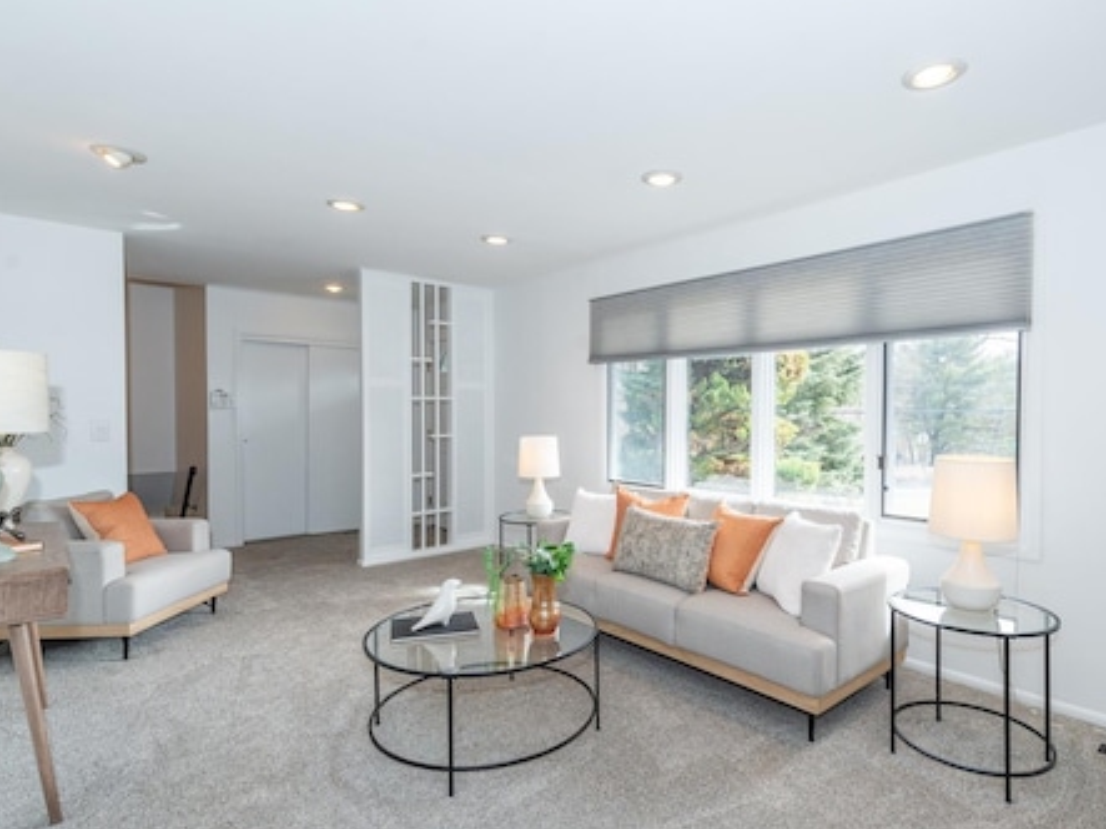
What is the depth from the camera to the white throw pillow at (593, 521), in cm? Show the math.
Edges: (590, 491), (590, 554)
Real size across the view ≈ 36.7 cm
Size in pixels = 554 − 491 = 63 px
Focal length ≈ 660 px
Distance = focal length × real size / size in pixels = 660 × 36.7 / 63 = 384.5 cm
